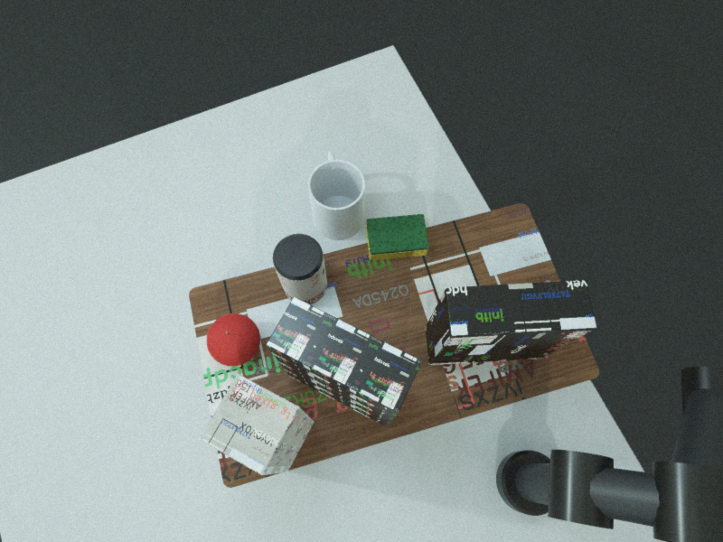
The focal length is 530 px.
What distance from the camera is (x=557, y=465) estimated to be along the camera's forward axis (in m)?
0.53

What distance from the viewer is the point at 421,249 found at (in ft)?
2.60

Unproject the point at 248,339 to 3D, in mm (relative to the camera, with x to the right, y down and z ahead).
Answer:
(-152, 92, 712)

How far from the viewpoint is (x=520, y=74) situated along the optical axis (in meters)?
1.72

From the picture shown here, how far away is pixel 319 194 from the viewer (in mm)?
817

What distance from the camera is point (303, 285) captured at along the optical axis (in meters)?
0.70

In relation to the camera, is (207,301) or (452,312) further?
(207,301)

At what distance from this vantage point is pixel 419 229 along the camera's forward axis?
31.52 inches

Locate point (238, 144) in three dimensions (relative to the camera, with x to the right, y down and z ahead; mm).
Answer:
(-207, -211, 884)

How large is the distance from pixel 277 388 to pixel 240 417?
0.726 ft

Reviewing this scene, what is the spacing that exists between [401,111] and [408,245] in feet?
0.87

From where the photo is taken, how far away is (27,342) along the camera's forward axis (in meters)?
0.77

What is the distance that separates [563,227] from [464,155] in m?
0.36

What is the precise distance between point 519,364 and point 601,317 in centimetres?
80.1

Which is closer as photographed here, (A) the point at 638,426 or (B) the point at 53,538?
(B) the point at 53,538

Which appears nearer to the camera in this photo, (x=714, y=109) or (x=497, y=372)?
(x=497, y=372)

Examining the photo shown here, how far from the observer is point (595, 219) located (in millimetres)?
1543
